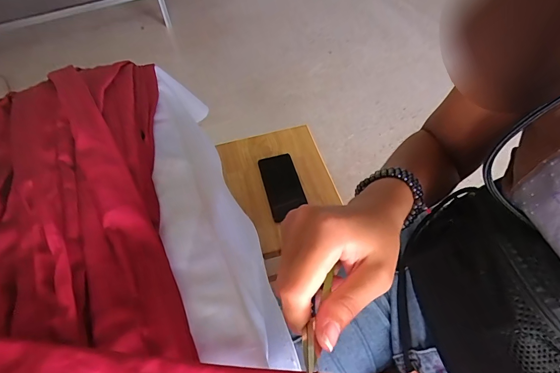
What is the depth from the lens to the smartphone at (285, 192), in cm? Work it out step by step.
Opposite edges: (264, 158), (282, 221)
Physical span across the line of sight ≈ 13.6 cm
Span in pixels = √((282 - 264)² + (221 - 158)²) = 66 px
Focal length ≈ 340 px
Distance from the camera = focal length · physical span / span in pixels = 340 · 13.6 / 66 = 70.1 cm
